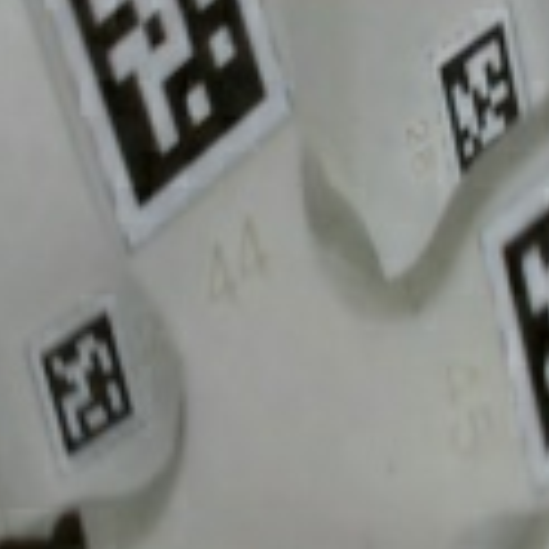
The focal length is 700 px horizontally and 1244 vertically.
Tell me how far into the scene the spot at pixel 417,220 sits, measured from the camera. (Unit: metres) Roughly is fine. 0.21 m.
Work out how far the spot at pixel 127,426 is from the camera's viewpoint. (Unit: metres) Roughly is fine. 0.22 m.
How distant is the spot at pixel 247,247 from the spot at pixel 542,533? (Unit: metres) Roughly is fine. 0.15 m.
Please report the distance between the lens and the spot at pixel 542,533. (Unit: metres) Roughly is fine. 0.22 m.
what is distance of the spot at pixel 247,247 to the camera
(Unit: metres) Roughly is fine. 0.10 m.
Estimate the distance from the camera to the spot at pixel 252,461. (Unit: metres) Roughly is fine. 0.10 m.
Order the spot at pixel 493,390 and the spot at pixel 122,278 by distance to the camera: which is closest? The spot at pixel 493,390.
